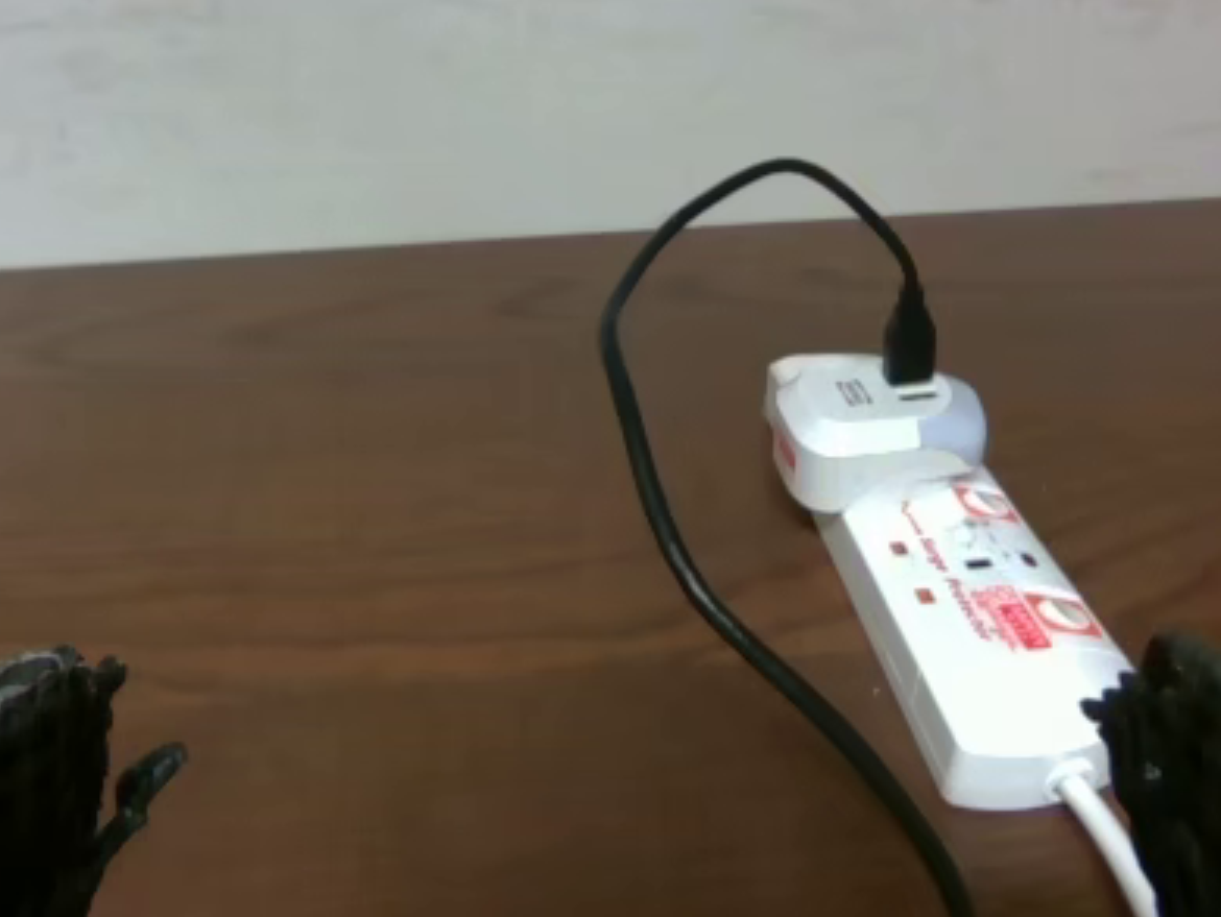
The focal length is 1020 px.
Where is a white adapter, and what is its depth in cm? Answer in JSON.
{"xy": [994, 646], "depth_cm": 29.1}
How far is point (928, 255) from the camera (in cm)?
58.7
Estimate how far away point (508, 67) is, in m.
0.573
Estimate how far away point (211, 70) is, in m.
0.558
